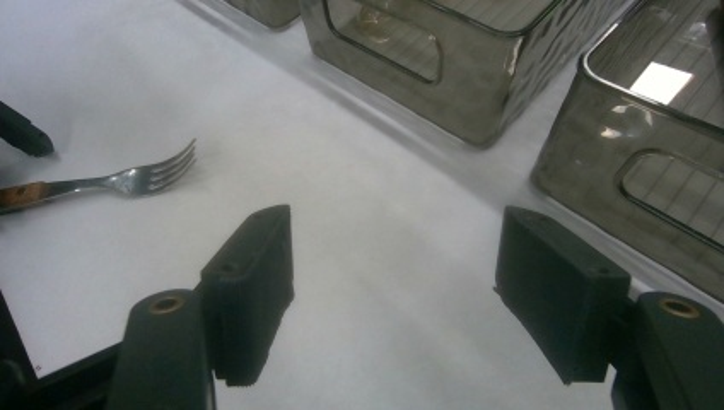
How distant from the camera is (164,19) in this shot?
0.315m

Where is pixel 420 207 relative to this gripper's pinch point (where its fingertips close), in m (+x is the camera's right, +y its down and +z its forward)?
(0.023, -0.005, 0.088)

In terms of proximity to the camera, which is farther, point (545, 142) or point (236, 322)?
point (545, 142)

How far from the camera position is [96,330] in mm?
187

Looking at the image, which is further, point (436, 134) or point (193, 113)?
point (193, 113)

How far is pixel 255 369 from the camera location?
0.072 meters

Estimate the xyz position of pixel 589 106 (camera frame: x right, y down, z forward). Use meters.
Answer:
(0.086, -0.037, 0.139)

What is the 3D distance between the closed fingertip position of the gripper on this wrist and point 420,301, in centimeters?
7.7

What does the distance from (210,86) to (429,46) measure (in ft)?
0.518

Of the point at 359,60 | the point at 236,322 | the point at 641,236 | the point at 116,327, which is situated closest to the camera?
the point at 236,322

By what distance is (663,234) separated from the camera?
15.4cm

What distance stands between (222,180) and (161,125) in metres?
0.073

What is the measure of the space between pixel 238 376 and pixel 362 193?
145 mm

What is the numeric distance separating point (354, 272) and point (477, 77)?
110 mm

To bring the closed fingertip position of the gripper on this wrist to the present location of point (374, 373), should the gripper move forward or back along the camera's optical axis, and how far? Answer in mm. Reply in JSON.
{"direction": "forward", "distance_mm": 51}

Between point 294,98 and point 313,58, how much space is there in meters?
0.039

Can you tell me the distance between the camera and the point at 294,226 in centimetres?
20.4

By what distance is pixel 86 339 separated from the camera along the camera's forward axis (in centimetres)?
18.5

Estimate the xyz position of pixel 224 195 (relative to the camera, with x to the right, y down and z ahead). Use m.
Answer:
(-0.081, -0.005, 0.219)

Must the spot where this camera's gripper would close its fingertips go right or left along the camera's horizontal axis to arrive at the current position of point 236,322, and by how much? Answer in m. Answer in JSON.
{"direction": "left", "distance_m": 0.031}

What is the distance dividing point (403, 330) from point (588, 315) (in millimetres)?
112

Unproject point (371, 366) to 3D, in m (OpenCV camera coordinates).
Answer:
(0.004, 0.072, 0.165)

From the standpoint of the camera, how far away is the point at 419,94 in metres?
0.212

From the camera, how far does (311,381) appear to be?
165 millimetres

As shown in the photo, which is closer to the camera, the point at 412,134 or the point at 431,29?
the point at 431,29

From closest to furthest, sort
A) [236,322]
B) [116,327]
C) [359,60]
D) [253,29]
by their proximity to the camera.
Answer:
[236,322], [116,327], [359,60], [253,29]

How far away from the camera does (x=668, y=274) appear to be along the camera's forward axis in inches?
6.62
